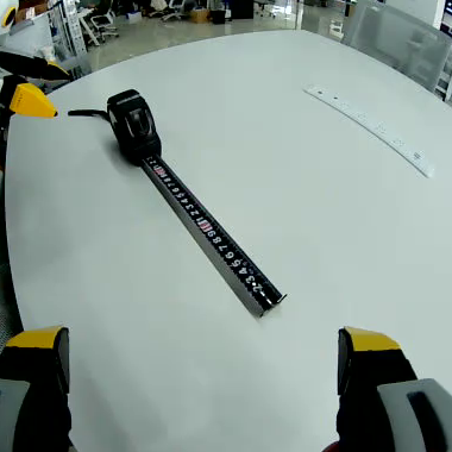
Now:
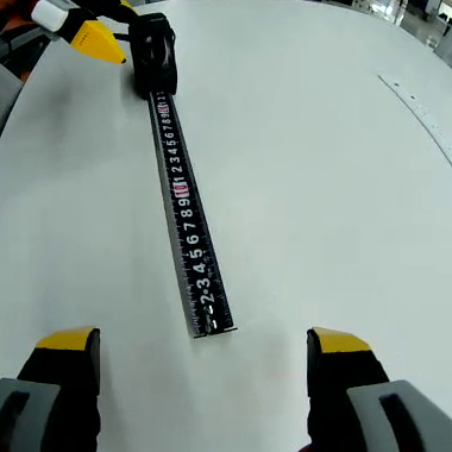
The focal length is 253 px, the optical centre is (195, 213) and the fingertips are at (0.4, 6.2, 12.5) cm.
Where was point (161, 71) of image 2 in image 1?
[146, 140]
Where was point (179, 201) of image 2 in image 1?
[208, 234]
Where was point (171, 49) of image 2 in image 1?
[151, 119]
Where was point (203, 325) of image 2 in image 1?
[264, 305]
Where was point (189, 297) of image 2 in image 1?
[246, 291]
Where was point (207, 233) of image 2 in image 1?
[238, 247]
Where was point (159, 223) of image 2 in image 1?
[196, 254]
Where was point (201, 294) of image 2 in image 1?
[252, 286]
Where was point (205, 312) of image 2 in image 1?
[260, 296]
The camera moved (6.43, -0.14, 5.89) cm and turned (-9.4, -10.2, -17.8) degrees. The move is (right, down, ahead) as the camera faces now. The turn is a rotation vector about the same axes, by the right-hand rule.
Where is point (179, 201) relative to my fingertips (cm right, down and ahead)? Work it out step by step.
Same point in image 1: (208, 234)
Lens distortion: small
With the camera's turn undone = (208, 234) rotated by (9.4, 10.2, 17.8) degrees = (253, 203)
Disparity in x = 253 − 179 = 74 px
Pixels from centre = 253 − 195 = 58 px
Depth = (focal length × move right − pixels from centre × move ahead) / disparity = (253 × 6.43 − 58 × 5.89) / 74 = (1626.79 − 341.62) / 74 = 1285.17 / 74 = 17.4 cm
Right of the camera = (x − centre x) × depth / focal length = (179 − 195) × 17.4 / 253 = -1.1 cm
Down from the camera = (y − centre y) × depth / focal length = (201 − 213) × 17.4 / 253 = -0.8 cm
From the fingertips = (right, down, depth) − fingertips = (-1.1, -0.8, 17.4) − (0.4, 6.2, 12.5) = (-1.5, -7.0, 4.9) cm
Would the fingertips close on that exact spot? no
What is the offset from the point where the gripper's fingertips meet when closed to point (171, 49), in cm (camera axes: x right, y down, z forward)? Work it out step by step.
Same point in image 1: (151, 119)
Lens distortion: significant, but it mostly cancels in the depth
With the camera's turn undone = (151, 119) rotated by (9.4, 10.2, 17.8) degrees = (234, 67)
Disparity in x = 234 − 171 = 63 px
Pixels from centre = 234 − 195 = 39 px
Depth = (focal length × move right − pixels from centre × move ahead) / disparity = (253 × 6.43 − 39 × 5.89) / 63 = (1626.79 − 229.71) / 63 = 1397.08 / 63 = 22.2 cm
Right of the camera ≈ -2.5 cm
Down from the camera ≈ -17.1 cm
From the fingertips = (right, down, depth) − fingertips = (-2.5, -17.1, 22.2) − (0.4, 6.2, 12.5) = (-2.9, -23.3, 9.7) cm
Would the fingertips close on that exact spot? no
